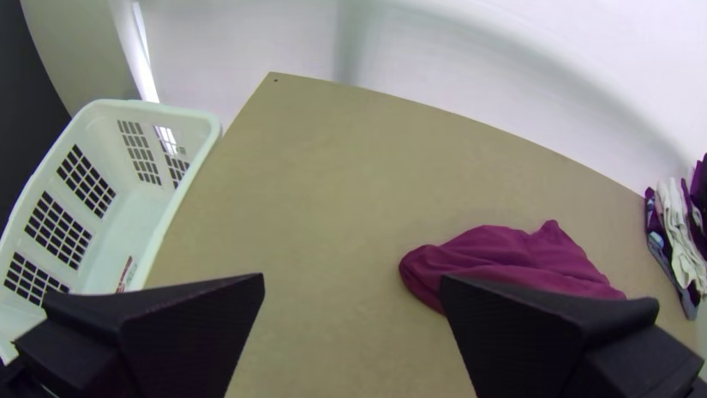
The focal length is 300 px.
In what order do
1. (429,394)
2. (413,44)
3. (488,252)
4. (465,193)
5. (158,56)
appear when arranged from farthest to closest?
(158,56) > (413,44) > (465,193) > (488,252) > (429,394)

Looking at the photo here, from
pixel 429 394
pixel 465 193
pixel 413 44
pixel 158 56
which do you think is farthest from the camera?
pixel 158 56

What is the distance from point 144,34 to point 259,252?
1.988ft

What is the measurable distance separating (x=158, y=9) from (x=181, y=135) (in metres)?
0.303

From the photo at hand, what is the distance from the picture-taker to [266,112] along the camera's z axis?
451 mm

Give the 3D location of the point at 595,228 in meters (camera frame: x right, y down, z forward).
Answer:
(0.444, 0.050, 0.406)

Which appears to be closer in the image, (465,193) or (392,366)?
(392,366)

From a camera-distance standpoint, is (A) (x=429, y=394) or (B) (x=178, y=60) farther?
(B) (x=178, y=60)

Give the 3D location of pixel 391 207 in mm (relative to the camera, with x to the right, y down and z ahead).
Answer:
(49, 10, 379)

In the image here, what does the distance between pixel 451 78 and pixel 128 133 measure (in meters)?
0.670

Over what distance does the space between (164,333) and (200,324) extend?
1.4 cm

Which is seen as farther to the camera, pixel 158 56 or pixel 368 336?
pixel 158 56

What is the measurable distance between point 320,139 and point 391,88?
0.697ft

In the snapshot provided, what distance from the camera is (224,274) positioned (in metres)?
0.305

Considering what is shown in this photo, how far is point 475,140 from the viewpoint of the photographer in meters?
0.472

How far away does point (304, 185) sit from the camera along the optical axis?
15.05 inches

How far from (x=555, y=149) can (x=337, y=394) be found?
2.076 feet

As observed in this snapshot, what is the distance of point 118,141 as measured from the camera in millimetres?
507

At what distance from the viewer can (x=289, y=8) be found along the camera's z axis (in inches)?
17.26

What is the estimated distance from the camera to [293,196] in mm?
371

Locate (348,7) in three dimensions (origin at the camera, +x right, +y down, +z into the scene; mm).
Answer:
(-8, -327, 428)

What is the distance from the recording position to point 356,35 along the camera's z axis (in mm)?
471

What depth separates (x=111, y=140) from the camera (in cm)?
50.1
